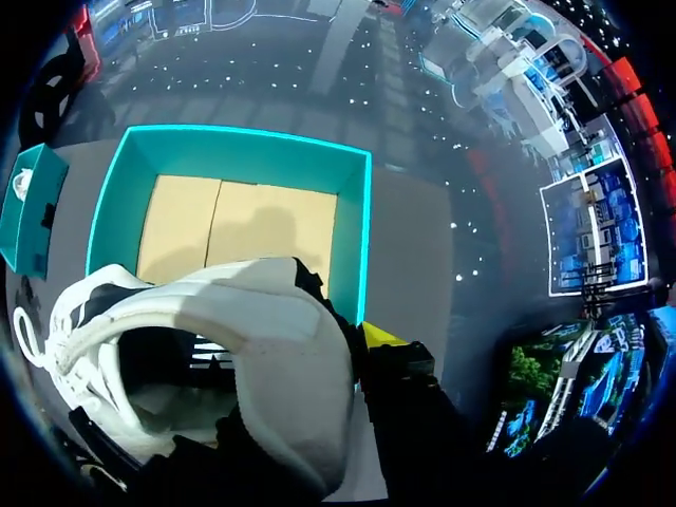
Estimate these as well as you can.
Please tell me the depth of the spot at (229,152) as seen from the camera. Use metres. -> 0.269 metres
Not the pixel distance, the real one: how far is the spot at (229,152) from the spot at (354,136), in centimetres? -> 27.5 centimetres
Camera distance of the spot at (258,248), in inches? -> 13.6 inches
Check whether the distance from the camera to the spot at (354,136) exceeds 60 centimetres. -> Nope
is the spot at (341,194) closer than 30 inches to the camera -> Yep
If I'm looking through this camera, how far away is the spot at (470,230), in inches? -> 20.0 inches
